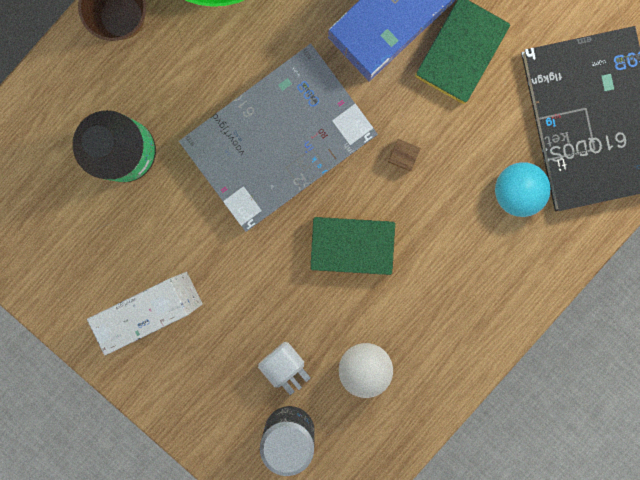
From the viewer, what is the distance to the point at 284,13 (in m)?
1.63

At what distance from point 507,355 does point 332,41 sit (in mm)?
379

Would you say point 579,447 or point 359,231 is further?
point 579,447

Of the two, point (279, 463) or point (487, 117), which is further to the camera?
point (487, 117)

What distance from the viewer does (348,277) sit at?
5.348 feet

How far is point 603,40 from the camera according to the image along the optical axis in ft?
5.24

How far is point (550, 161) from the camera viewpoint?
5.246 ft

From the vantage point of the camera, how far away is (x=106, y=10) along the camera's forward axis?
162.2 cm

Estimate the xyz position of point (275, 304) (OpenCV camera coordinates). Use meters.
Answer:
(-0.047, 0.068, 1.630)

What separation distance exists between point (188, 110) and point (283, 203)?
14.3 centimetres

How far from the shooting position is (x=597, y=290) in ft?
8.37

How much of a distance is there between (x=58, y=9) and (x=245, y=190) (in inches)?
22.69

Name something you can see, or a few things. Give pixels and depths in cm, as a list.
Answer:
- charger (283, 367): 159.6 cm
- sponge (462, 50): 159.8 cm

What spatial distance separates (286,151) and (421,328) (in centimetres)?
23.5

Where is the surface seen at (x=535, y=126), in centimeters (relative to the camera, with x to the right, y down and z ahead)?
(22.7, -12.0, 162.8)

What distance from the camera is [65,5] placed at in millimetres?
2061

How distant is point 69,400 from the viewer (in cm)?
255.4

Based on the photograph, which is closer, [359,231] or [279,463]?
[279,463]
